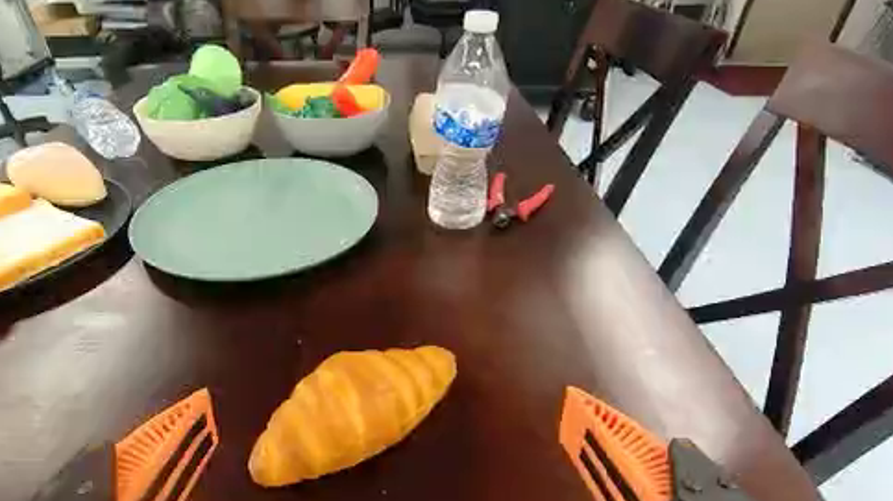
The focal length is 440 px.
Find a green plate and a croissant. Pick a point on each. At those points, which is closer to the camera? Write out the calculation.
Green plate: pixel (252, 220), depth ≈ 46.7 cm
Croissant: pixel (363, 398), depth ≈ 24.8 cm
Depths: 24.8 < 46.7
Closer to the camera: croissant
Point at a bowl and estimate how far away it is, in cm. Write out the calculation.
Pixel: (211, 137)
Opposite edges: (145, 132), (257, 119)
Apparent span = √((257 - 145)² + (132 - 119)²) = 113 px
True span ≈ 13.7 cm
Depth = focal length × true span / apparent span = 440 × 13.7 / 113 = 53.3 cm
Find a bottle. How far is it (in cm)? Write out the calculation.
Pixel: (474, 82)
Opposite edges: (435, 113), (500, 126)
Apparent span = √((500 - 435)² + (126 - 113)²) = 66 px
True span ≈ 6.0 cm
Depth = focal length × true span / apparent span = 440 × 6.0 / 66 = 40.0 cm
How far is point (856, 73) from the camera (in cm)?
42.5
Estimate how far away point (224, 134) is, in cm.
55.9
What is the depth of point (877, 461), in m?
1.009
